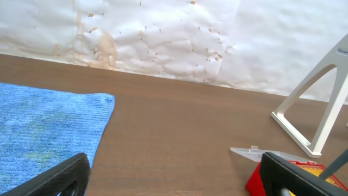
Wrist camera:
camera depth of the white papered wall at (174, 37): 57.3 centimetres
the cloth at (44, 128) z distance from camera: 31.9 centimetres
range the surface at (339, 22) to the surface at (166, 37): 60.3 centimetres
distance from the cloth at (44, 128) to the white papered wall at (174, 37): 43.2 centimetres
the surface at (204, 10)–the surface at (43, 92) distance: 49.7 centimetres
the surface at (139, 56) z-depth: 59.2 centimetres
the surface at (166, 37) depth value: 57.1 centimetres
